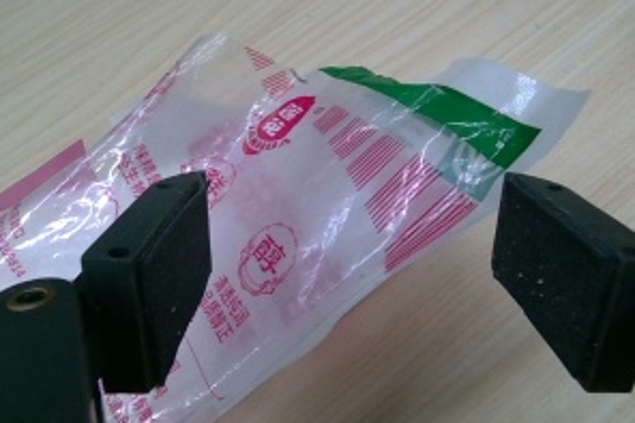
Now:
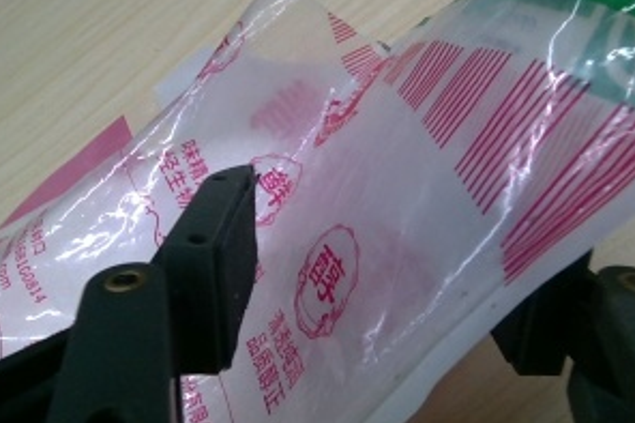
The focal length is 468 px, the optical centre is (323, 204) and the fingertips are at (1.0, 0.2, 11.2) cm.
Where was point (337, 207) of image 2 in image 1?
[277, 209]
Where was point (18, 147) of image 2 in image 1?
out of view
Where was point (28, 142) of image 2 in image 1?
out of view
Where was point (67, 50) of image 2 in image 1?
[8, 75]
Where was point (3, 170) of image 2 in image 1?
out of view
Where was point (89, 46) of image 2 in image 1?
[31, 73]
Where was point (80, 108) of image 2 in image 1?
[24, 130]
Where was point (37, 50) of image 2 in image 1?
out of view
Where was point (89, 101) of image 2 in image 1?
[33, 124]
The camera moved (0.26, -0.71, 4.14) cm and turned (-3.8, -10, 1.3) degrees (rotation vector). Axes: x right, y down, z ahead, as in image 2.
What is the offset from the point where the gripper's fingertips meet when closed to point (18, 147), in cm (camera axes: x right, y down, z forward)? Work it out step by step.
Match in image 1: out of view, so can't triangulate
Depth ≈ 22.7 cm
Right of the camera ≈ -15.0 cm
Down from the camera ≈ -2.8 cm
Offset = (right, down, depth) - fingertips = (-15.0, -2.8, 22.7) - (1.0, 0.2, 11.2) = (-16.0, -3.0, 11.5) cm
If I closed now, would that point be between the fingertips? no
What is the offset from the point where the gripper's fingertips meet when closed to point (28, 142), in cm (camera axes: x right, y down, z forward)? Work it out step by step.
Match in image 1: out of view, so can't triangulate
Depth ≈ 22.5 cm
Right of the camera = (x - centre x) · depth / focal length = (28 - 323) · 22.5 / 468 = -14.2 cm
Down from the camera = (y - centre y) · depth / focal length = (142 - 204) · 22.5 / 468 = -3.0 cm
Offset = (right, down, depth) - fingertips = (-14.2, -3.0, 22.5) - (1.0, 0.2, 11.2) = (-15.2, -3.2, 11.3) cm
If I closed now, would that point be between the fingertips? no
